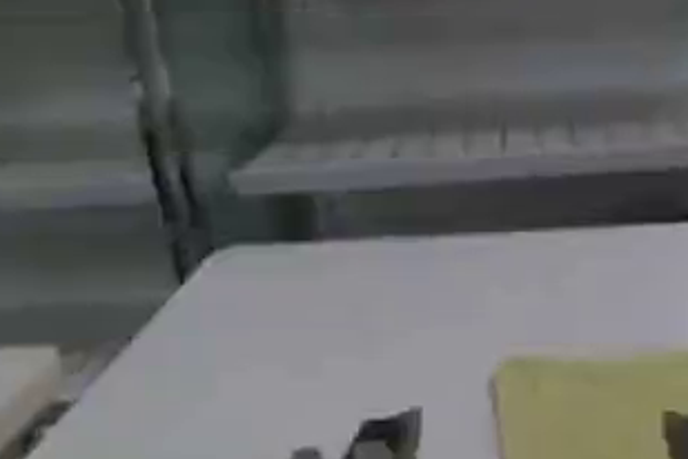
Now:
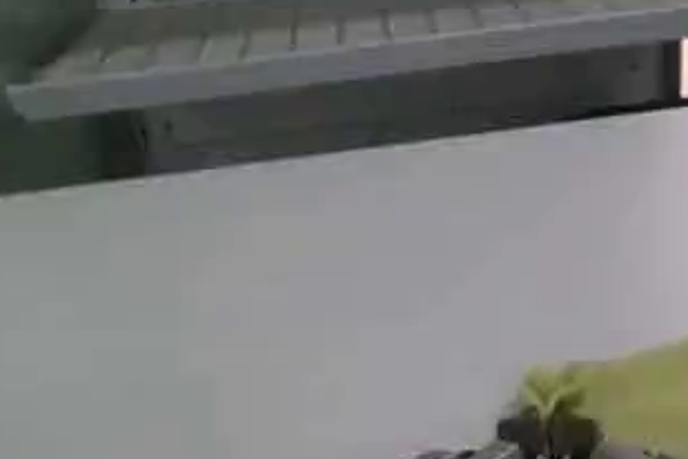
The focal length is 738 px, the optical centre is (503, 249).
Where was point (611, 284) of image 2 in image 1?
[592, 319]
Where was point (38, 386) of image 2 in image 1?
[281, 340]
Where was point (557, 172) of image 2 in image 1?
[585, 256]
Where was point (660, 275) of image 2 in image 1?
[623, 317]
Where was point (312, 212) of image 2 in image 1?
[430, 268]
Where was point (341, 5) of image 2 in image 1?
[473, 121]
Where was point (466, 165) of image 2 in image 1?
[529, 248]
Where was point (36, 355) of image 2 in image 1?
[278, 326]
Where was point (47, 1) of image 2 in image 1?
[259, 108]
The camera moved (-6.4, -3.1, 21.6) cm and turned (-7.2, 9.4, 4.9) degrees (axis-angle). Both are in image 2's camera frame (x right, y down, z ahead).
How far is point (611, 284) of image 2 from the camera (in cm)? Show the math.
In image 1: (592, 319)
Lens distortion: small
With the camera's turn undone = (592, 319) rotated by (7.2, -9.4, -4.9) degrees = (472, 223)
Disparity in x = 472 − 611 = -139 px
Pixels from centre = 472 − 503 = -31 px
Depth = (focal length × move right − pixels from centre × move ahead) / disparity = (738 × (-6.4) − (-31) × 21.6) / (-139) = (-4723.2 − (-669.6)) / (-139) = -4053.6 / (-139) = 29.2 cm
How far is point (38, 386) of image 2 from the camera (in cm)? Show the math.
In image 1: (281, 340)
Lens distortion: small
With the camera's turn undone = (281, 340) rotated by (7.2, -9.4, -4.9) degrees = (149, 275)
Disparity in x = 149 − 38 = 111 px
Pixels from centre = 149 − 503 = -354 px
Depth = (focal length × move right − pixels from centre × move ahead) / disparity = (738 × (-6.4) − (-354) × 21.6) / 111 = (-4723.2 − (-7646.4)) / 111 = 2923.2 / 111 = 26.3 cm
